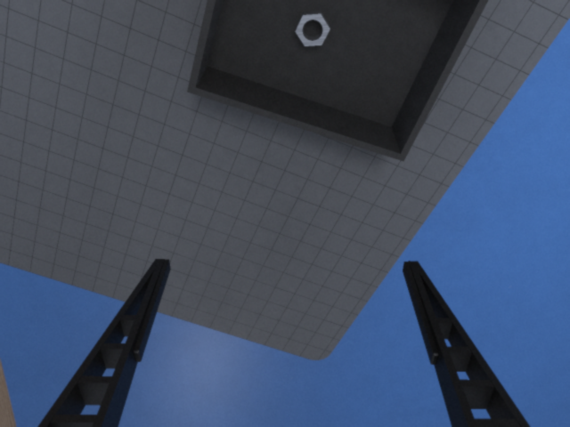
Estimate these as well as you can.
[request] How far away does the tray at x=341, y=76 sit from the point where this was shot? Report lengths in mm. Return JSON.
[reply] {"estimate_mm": 340}
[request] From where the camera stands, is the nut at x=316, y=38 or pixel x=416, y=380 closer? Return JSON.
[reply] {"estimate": "nut at x=316, y=38"}
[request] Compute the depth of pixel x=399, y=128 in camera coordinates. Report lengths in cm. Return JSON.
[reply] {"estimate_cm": 34.1}
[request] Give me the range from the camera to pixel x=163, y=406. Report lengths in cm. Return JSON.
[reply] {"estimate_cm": 56.6}
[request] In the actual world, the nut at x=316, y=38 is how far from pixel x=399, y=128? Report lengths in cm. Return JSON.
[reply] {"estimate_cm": 8.3}
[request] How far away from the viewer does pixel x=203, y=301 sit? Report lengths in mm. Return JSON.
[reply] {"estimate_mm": 469}
